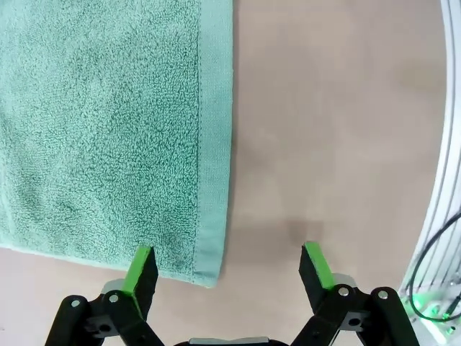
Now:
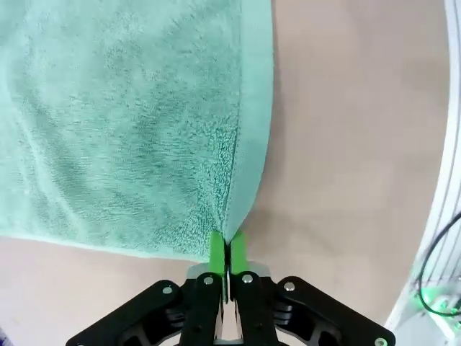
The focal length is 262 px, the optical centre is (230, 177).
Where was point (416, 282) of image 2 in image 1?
[407, 288]
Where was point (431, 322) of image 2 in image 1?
[423, 328]
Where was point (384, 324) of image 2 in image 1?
hidden
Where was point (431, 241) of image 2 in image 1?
[422, 248]
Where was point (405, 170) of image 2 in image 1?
[399, 183]
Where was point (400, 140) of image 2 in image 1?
[395, 151]
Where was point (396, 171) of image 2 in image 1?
[389, 184]
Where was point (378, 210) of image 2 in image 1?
[369, 226]
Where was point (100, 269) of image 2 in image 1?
[78, 285]
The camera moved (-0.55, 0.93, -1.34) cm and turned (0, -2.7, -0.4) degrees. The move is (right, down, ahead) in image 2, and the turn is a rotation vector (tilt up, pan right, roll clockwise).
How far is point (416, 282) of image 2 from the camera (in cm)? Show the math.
Same point in image 1: (407, 288)
Lens distortion: too large to triangulate
Estimated depth ≈ 32.1 cm
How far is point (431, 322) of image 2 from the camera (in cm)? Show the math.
Same point in image 1: (423, 328)
Lens distortion: too large to triangulate
Estimated depth ≈ 29.5 cm
